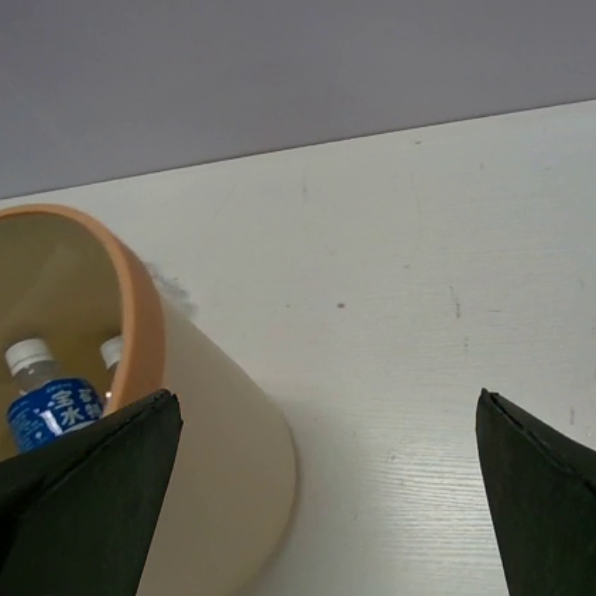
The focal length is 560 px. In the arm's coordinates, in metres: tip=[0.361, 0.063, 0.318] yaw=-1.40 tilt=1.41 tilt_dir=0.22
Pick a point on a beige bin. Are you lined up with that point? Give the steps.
Beige bin: pixel (26, 271)
Where the gripper would land if lowered straight down: (473, 561)
Offset right in the image ≈ -0.254 m
Offset up in the image ≈ 0.165 m
Image right, in the arm's axes = (cos(yaw), sin(yaw)) = (cos(-1.40), sin(-1.40)) = (0.170, -0.985)
Image up, in the arm's axes = (-sin(yaw), cos(yaw)) = (0.985, 0.170)
Move = offset right × image right + offset up × image up = -0.254 × (0.170, -0.985) + 0.165 × (0.985, 0.170) = (0.119, 0.278) m
Target = tip + move = (0.361, 0.063) + (0.119, 0.278) = (0.480, 0.341) m
Length of the move = √(0.119² + 0.278²) = 0.302 m
Lined up (within 0.02 m)? 0.302 ≥ 0.02, so no
